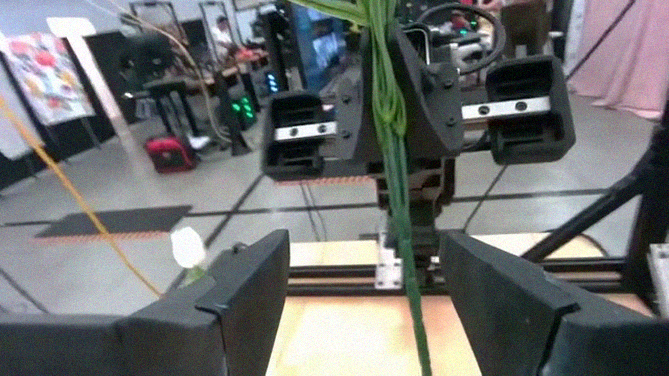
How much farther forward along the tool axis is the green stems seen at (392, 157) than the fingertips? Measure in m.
Around 0.066 m.
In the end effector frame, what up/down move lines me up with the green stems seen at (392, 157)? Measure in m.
Up by 0.014 m.
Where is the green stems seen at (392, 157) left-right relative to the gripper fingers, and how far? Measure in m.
Right by 0.017 m.
